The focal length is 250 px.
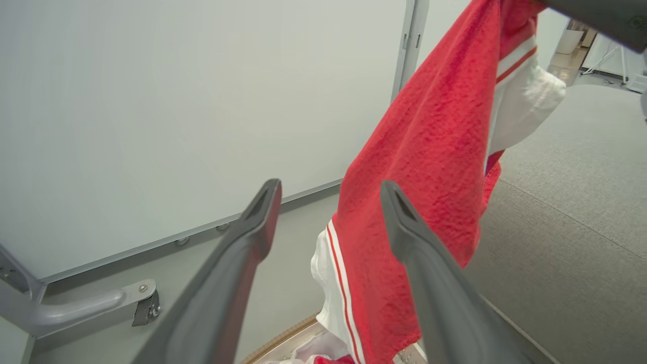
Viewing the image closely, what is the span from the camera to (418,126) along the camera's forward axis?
164 mm

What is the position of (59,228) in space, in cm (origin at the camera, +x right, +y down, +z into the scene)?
(-53.3, 11.3, 46.1)

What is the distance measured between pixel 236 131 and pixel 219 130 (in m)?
0.038

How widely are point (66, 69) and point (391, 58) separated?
0.699 meters

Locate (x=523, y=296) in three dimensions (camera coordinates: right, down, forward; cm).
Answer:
(32.4, 20.2, 38.7)

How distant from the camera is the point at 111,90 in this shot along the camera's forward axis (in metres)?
0.405

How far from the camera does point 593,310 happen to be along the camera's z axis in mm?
314

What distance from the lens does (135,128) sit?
452mm

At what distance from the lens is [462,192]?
0.160 metres

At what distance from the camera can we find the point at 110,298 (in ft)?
1.511

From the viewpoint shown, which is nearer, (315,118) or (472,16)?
(472,16)

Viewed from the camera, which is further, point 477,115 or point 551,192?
point 551,192

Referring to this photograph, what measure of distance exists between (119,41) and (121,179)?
25.9cm

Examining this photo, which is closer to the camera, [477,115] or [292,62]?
[477,115]

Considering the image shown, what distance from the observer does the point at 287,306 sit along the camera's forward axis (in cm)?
55.0

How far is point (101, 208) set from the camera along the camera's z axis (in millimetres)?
487

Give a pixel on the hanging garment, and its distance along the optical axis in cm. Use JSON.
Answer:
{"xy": [429, 151], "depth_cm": 16.4}

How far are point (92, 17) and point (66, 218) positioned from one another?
0.382 meters
